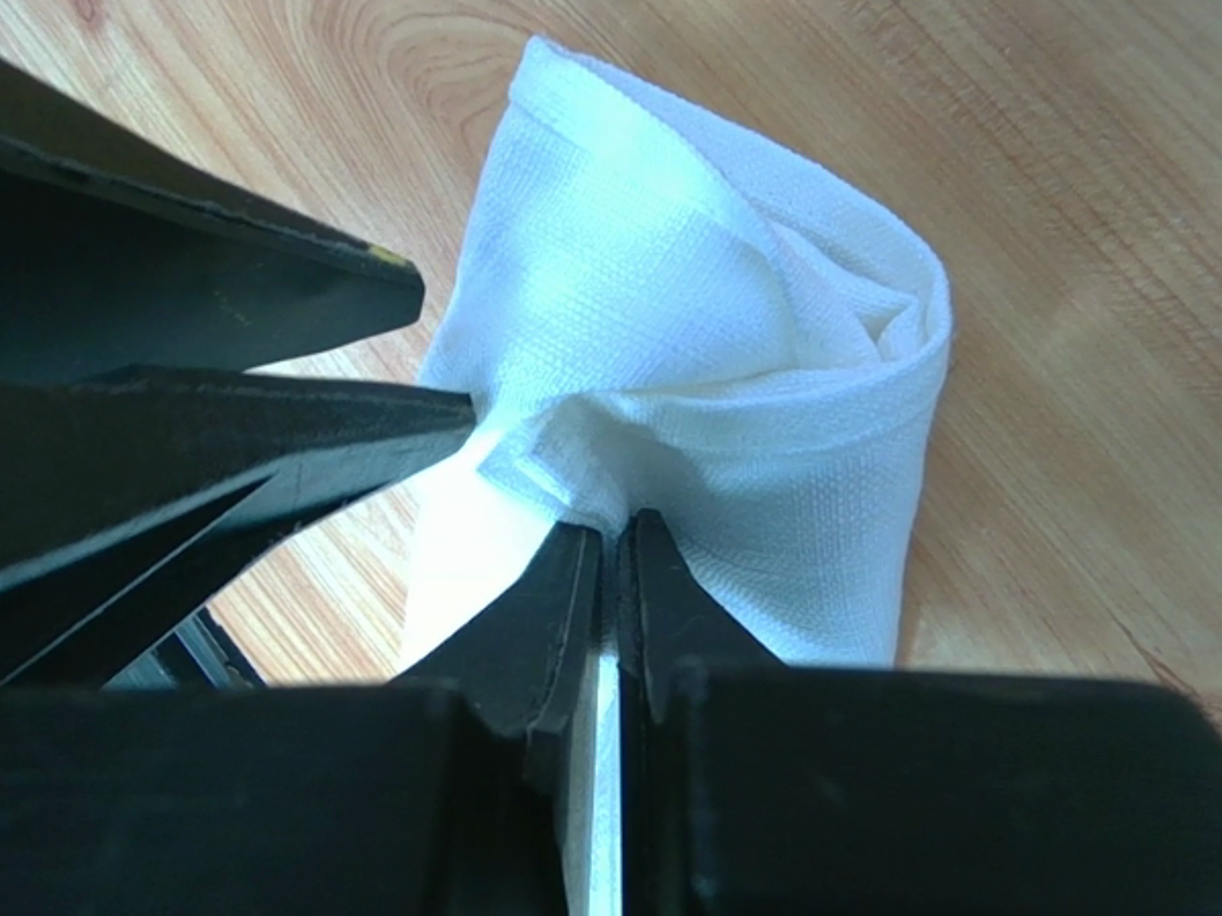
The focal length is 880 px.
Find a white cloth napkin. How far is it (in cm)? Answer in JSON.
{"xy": [692, 343], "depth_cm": 11.5}
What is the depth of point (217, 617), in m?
0.25
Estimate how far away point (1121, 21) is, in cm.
10.6
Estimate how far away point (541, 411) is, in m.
0.12
